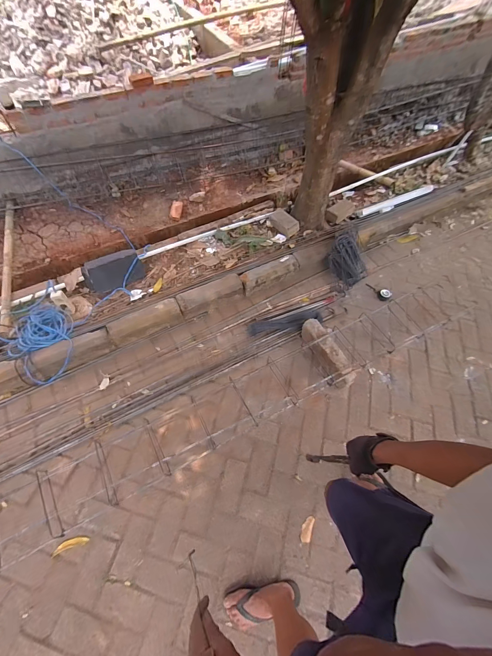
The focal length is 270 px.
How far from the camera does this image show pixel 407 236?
2003 millimetres

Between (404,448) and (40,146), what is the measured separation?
253.1cm

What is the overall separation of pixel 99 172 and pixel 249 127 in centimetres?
126.5

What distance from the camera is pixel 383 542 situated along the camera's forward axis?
59.5 cm

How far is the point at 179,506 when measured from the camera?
1.12 meters

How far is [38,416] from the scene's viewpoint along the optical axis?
1299 mm

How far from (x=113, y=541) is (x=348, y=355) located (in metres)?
1.29

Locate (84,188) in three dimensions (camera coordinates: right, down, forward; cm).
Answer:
(-121.6, -104.6, 205.0)

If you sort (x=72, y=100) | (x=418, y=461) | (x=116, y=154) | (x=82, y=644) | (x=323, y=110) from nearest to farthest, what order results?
(x=418, y=461)
(x=82, y=644)
(x=323, y=110)
(x=72, y=100)
(x=116, y=154)

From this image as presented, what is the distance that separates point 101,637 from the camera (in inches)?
35.73

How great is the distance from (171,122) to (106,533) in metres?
2.53

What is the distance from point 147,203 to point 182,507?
6.870 ft

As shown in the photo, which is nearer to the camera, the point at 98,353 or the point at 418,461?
the point at 418,461

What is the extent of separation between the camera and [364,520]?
65.6 cm

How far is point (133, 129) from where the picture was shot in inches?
77.86

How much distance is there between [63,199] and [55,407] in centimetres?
157.3

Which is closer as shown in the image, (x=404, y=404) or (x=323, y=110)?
(x=323, y=110)

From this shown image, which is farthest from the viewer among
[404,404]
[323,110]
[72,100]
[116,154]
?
[116,154]

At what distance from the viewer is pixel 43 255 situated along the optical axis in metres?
1.87

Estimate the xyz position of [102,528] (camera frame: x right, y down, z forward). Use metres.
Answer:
(-0.553, 0.775, 1.054)

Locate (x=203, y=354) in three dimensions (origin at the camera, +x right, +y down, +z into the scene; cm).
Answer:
(-23.4, 14.8, 150.0)

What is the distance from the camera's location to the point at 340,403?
4.522 ft

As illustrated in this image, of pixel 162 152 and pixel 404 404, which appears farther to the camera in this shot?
pixel 162 152
